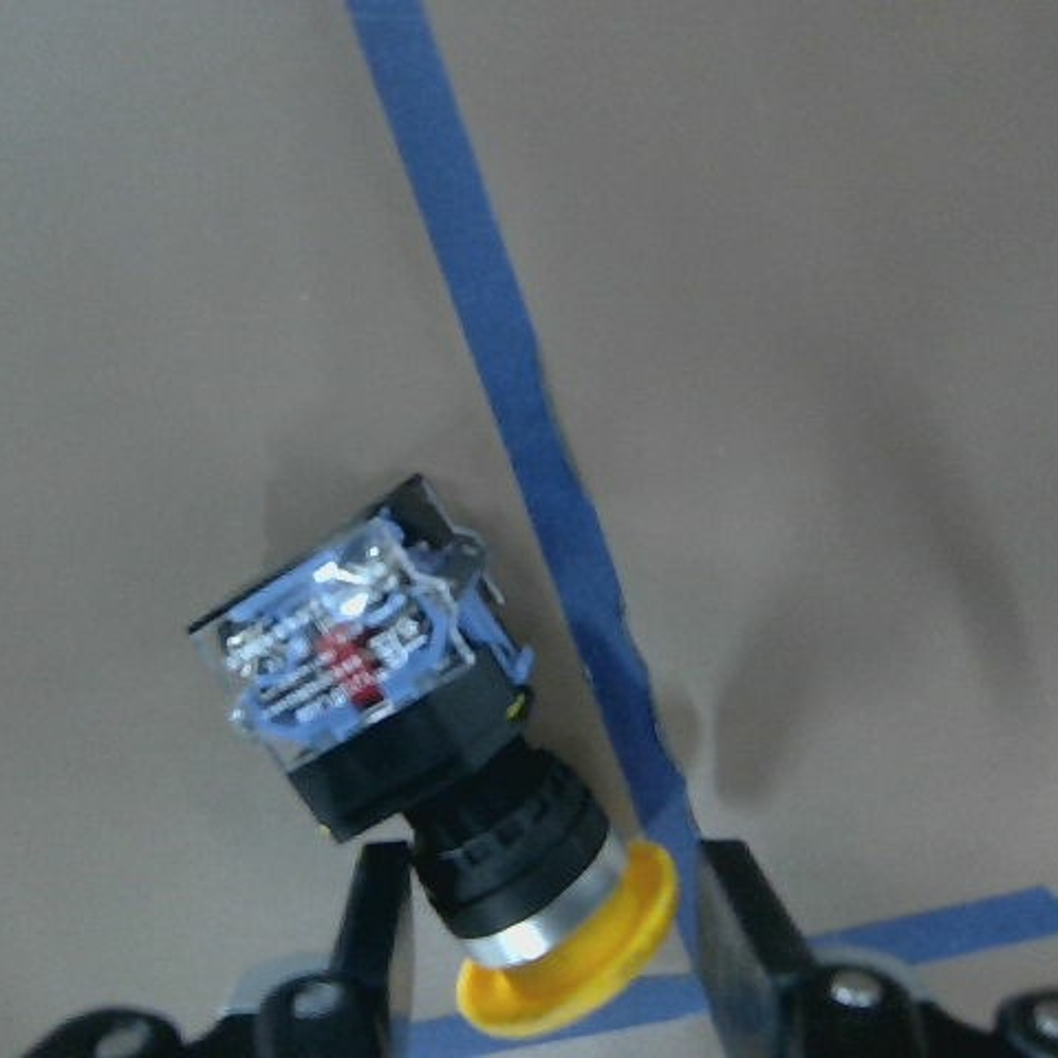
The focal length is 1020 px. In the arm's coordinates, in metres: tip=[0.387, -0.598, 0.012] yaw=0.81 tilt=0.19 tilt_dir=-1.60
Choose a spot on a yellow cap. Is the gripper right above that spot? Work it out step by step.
Yellow cap: pixel (538, 997)
Spot straight below the gripper: (551, 901)
Gap right in the picture ≈ -0.001 m
Gap up in the picture ≈ -0.002 m
Picture right, in the arm's axes = (cos(yaw), sin(yaw)) = (cos(0.81), sin(0.81)) = (0.689, 0.724)
Picture up, in the arm's axes = (-sin(yaw), cos(yaw)) = (-0.724, 0.689)
Move = gap right × picture right + gap up × picture up = -0.001 × (0.689, 0.724) + (-0.002) × (-0.724, 0.689) = (0.001, -0.002) m
Target = tip + move = (0.387, -0.598) + (0.001, -0.002) = (0.388, -0.600) m
Length of the move = √(0.001² + (-0.002)²) = 0.002 m
Lined up (within 0.02 m)? 0.002 < 0.02, so yes
